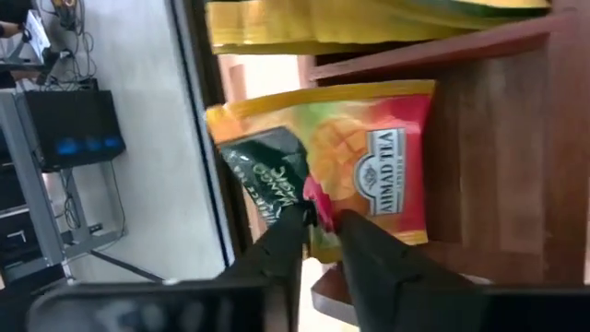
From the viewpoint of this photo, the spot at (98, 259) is 2.56 m away.
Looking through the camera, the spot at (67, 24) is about 2.11 m away.
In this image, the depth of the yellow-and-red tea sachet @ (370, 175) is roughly 0.11 m.
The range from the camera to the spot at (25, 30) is 2.12 m.
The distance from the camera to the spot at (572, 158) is 0.10 m.
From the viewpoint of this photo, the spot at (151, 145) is 1.86 m away.
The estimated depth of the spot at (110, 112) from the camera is 1.97 m.
